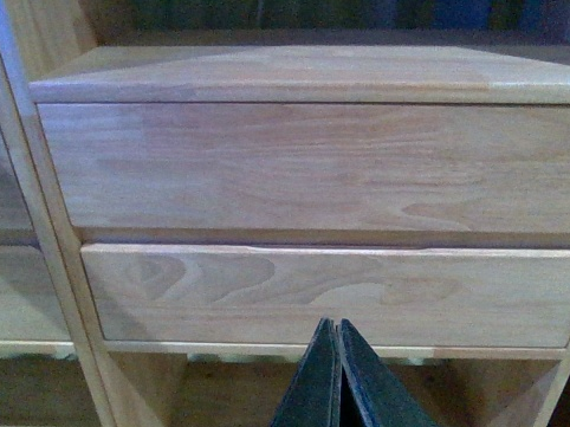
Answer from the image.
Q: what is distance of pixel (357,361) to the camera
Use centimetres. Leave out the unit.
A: 8.2
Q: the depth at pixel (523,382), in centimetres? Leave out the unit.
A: 67.6
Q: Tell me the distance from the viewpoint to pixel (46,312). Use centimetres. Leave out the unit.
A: 55.8
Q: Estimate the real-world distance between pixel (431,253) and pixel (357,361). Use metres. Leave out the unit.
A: 0.429
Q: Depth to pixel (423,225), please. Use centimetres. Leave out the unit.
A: 46.9
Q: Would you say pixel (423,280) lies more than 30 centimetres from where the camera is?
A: Yes.
